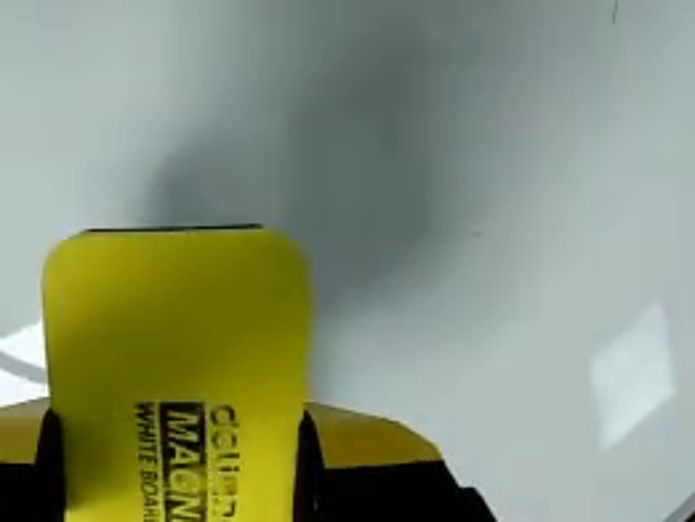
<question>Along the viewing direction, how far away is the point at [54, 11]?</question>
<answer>15.0cm</answer>
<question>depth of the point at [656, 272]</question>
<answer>22.8cm</answer>
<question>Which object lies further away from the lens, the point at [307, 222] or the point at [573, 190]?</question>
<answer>The point at [573, 190]</answer>
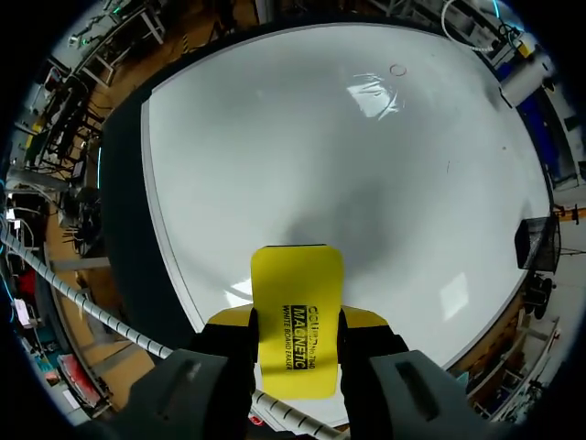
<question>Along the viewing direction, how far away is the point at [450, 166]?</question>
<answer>17.7cm</answer>
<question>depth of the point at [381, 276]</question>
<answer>17.0cm</answer>
